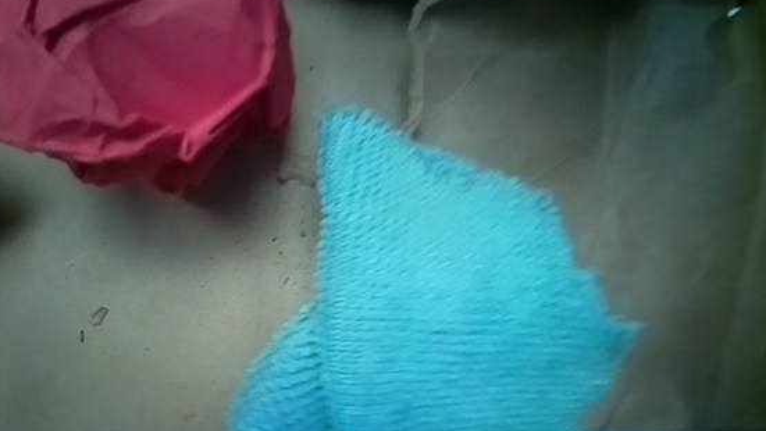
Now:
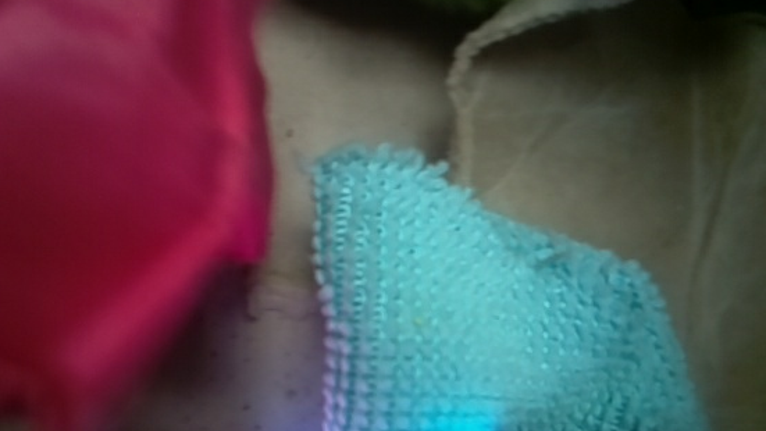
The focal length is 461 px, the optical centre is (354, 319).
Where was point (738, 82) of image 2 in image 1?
[643, 32]
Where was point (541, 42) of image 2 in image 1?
[479, 6]
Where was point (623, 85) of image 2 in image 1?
[548, 36]
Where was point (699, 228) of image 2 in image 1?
[607, 140]
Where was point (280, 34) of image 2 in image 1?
[308, 4]
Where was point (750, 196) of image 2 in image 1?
[646, 115]
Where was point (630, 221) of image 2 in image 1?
[548, 132]
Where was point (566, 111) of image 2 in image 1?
[500, 54]
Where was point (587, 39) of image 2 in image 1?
[517, 4]
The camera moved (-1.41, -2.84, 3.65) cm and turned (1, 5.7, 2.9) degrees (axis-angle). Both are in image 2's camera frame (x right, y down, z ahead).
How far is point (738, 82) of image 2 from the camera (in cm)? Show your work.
In image 1: (643, 32)
Lens distortion: too large to triangulate
Estimated depth: about 7.6 cm
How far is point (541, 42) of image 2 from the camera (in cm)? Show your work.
In image 1: (479, 6)
Lens distortion: too large to triangulate
Estimated depth: about 6.8 cm
